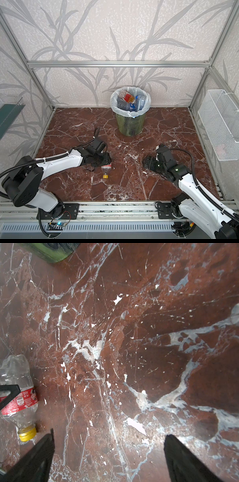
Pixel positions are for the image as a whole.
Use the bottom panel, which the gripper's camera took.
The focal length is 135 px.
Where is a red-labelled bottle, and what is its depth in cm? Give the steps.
Location: (12, 369)
Endpoints: (6, 357), (28, 440)
Apparent size = √((28 − 6)² + (440 − 357)²) = 86 px
Physical size ≈ 15.7 cm
Depth = focal length × physical size ÷ apparent size = 135 × 15.7 ÷ 86 = 24.6 cm
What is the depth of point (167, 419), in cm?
15.3
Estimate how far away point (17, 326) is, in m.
0.329
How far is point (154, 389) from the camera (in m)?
0.161
